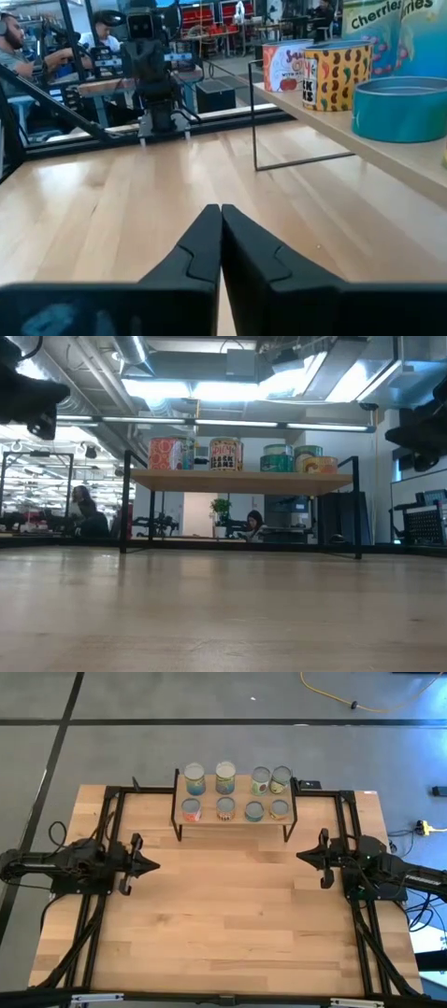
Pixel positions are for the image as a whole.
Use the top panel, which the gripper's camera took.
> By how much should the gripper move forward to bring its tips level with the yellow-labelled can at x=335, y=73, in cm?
20 cm
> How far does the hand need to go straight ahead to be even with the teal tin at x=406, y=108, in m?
0.11 m
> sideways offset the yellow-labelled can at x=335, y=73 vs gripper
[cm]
Right 12 cm
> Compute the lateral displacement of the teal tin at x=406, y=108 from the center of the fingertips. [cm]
Right 13 cm
